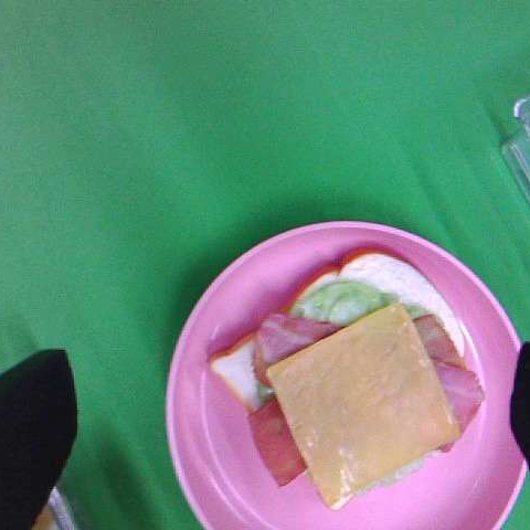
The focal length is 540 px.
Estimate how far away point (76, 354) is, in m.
0.315
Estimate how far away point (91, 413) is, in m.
0.312
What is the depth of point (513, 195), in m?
0.365
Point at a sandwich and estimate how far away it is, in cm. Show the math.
Location: (353, 383)
Endpoints: (254, 437), (455, 318)
Apparent size = √((455 − 254)² + (437 − 318)²) = 234 px
Actual size ≈ 13.5 cm
Distance from the camera = focal length × actual size ÷ apparent size = 540 × 13.5 ÷ 234 = 31.2 cm
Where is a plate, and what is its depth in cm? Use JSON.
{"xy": [466, 488], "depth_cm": 32.5}
